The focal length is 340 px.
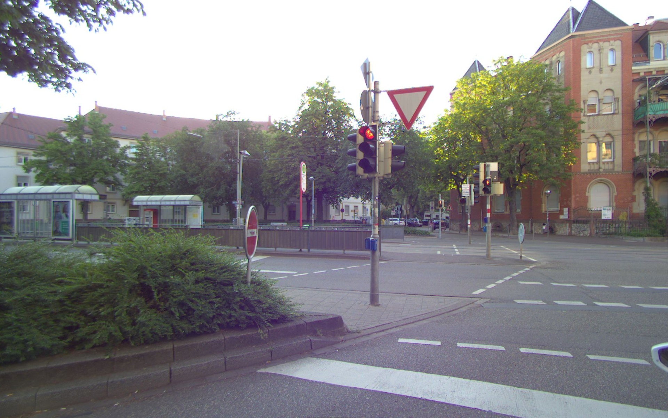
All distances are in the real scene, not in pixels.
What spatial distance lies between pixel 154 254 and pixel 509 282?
7321 millimetres

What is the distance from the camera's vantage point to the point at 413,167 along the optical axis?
3301 centimetres

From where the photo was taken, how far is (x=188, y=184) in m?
41.1

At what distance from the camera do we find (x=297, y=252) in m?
12.9

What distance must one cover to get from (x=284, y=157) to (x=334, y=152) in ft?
23.4

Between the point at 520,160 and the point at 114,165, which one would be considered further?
the point at 114,165

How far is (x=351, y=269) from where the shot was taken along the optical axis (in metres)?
9.79

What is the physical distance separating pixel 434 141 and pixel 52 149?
4482cm

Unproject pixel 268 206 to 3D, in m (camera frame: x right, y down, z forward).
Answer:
(-11.55, -0.76, 58.22)

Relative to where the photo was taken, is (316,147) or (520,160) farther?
(316,147)

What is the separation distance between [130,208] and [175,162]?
41.0 feet

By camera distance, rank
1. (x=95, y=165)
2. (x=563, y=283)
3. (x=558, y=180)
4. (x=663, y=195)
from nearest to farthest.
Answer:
(x=563, y=283)
(x=558, y=180)
(x=663, y=195)
(x=95, y=165)

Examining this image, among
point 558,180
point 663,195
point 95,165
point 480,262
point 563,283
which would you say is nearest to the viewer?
point 563,283

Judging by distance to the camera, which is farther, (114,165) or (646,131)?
(114,165)

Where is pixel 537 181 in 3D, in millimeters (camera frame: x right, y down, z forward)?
(19408, -2786, 33057)

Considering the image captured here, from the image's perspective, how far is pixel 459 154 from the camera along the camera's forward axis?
3250 centimetres

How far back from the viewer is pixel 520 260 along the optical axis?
1127cm

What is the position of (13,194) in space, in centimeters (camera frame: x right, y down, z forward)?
(-1694, -86, 1798)

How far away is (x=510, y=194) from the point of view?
106ft

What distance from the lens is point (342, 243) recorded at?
13046mm

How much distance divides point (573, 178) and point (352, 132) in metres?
31.2

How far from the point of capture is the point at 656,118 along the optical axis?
28273 millimetres

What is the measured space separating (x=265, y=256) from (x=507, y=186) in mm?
27729
